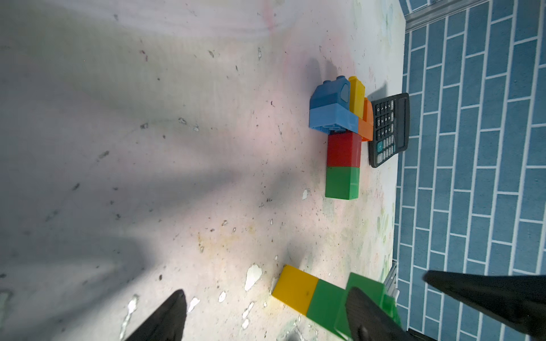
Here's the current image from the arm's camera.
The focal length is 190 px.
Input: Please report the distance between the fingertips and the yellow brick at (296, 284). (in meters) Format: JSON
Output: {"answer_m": 0.096}
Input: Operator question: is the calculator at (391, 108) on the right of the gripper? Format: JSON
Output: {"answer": true}
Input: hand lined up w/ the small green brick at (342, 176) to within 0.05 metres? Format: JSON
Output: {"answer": false}
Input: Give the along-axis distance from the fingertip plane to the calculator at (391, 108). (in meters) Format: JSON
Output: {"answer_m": 0.347}
